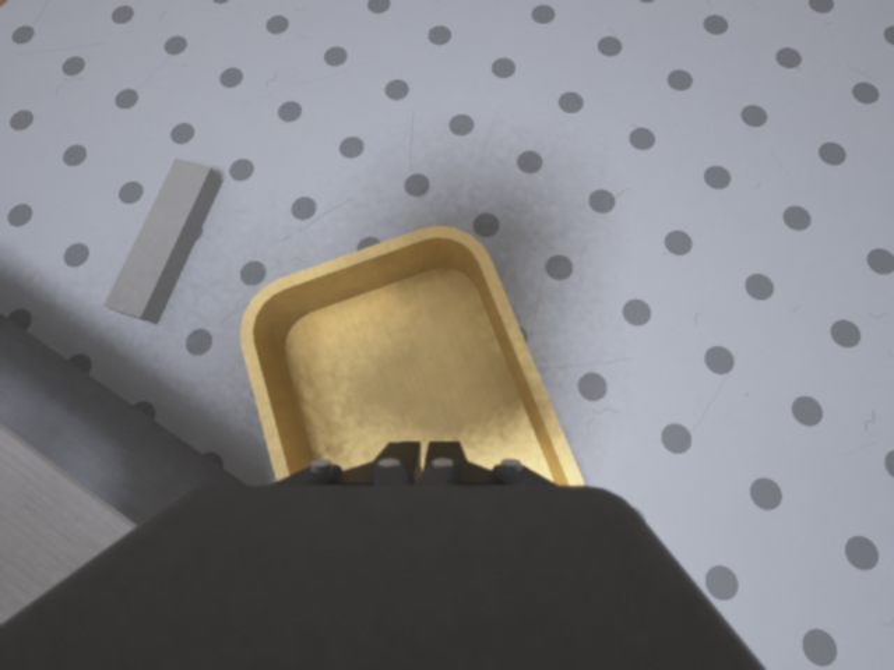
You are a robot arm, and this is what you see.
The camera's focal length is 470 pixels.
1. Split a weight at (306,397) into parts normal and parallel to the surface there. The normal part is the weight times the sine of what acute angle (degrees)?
89
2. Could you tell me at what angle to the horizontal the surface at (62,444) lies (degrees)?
90
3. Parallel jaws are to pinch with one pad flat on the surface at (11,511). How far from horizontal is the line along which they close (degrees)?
90
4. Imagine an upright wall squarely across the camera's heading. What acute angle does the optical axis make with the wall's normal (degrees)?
76
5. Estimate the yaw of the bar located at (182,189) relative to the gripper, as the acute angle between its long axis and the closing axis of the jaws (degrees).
73
